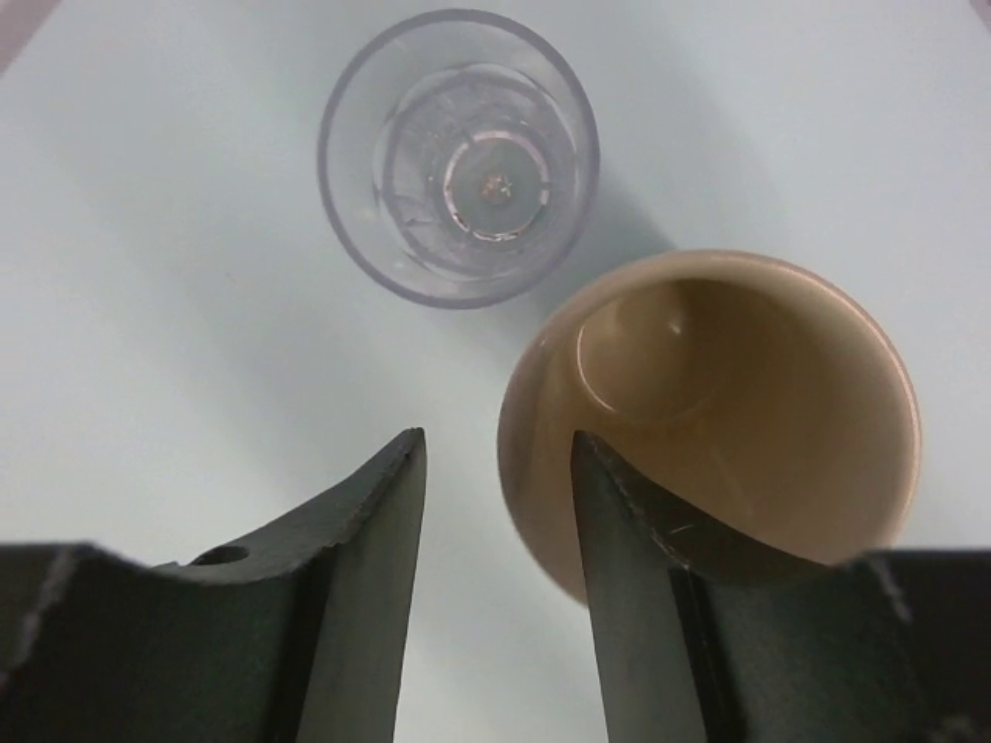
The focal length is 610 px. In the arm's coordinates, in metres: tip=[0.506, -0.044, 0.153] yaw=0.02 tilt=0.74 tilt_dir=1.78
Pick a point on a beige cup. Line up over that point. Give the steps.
Beige cup: pixel (728, 403)
Going straight down, the gripper lands at: (497, 444)
Error right in the image ≈ 0.071 m
Error up in the image ≈ -0.005 m, ignoring height (the point only appears above the landing spot because of the viewpoint)
Image right, in the arm's axes = (cos(yaw), sin(yaw)) = (cos(0.02), sin(0.02)) = (1.000, 0.020)
Image up, in the arm's axes = (-sin(yaw), cos(yaw)) = (-0.020, 1.000)
Move = error right × image right + error up × image up = 0.071 × (1.000, 0.020) + (-0.005) × (-0.020, 1.000) = (0.071, -0.004) m
New position = tip + move = (0.506, -0.044) + (0.071, -0.004) = (0.577, -0.048) m
Distance to move = √(0.071² + (-0.004)²) = 0.071 m
Lined up already (within 0.02 m)? 0.071 ≥ 0.02, so no
